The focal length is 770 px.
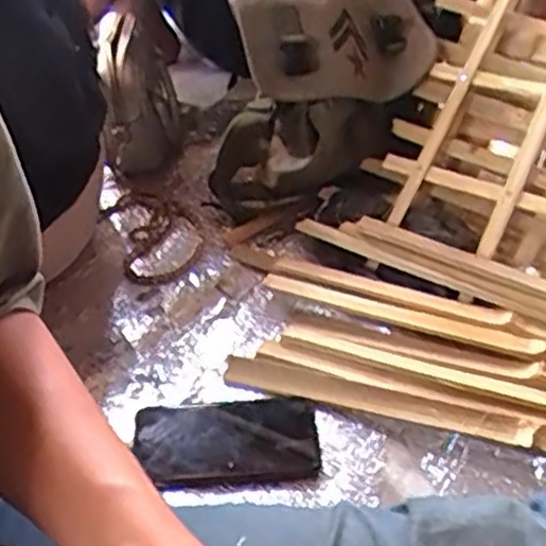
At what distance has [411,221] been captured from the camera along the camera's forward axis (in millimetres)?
852

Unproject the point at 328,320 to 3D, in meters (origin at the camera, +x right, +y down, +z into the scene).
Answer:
(0.056, 0.049, 0.784)

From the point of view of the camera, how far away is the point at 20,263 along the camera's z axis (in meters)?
0.411

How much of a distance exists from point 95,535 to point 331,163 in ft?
2.045

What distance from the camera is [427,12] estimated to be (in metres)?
0.934

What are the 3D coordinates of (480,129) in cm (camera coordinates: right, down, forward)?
(24.0, -16.5, 89.7)

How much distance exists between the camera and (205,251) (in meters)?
0.854

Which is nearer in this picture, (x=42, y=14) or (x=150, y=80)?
(x=42, y=14)

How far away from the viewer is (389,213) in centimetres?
85.3

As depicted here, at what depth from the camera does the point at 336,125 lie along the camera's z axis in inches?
35.23

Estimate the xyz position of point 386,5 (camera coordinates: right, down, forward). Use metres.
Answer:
(0.135, -0.317, 0.924)

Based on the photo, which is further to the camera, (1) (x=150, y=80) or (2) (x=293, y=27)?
(1) (x=150, y=80)

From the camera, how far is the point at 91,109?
0.716m

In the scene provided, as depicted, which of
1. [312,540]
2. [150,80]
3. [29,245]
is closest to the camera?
[29,245]

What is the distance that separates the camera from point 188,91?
117.4cm

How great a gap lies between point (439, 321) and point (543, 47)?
1.137 feet

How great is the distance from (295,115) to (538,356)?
386 millimetres

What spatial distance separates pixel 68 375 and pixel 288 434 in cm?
28.4

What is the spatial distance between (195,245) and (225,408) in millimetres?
237

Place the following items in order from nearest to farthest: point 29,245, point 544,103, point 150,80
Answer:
1. point 29,245
2. point 544,103
3. point 150,80

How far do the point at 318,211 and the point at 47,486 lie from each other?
0.565 metres

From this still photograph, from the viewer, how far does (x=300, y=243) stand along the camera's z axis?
86.6cm

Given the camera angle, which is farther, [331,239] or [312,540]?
[331,239]
